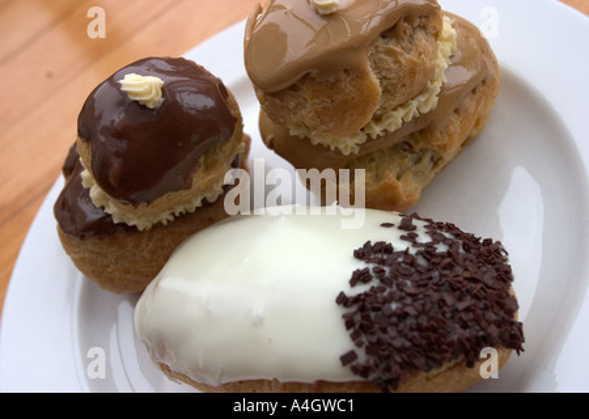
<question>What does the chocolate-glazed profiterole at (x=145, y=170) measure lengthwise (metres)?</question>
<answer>Approximately 0.064 m</answer>
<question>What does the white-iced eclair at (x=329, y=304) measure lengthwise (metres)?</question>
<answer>Approximately 0.094 m</answer>
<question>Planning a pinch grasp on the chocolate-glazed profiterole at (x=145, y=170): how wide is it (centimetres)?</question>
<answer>Approximately 4.4 cm</answer>
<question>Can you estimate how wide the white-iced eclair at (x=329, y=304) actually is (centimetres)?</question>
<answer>Approximately 4.5 cm</answer>
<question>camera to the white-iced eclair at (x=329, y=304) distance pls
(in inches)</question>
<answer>Approximately 8.9 in</answer>
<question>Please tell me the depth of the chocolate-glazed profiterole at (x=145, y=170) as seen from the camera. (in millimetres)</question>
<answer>Approximately 243 mm</answer>
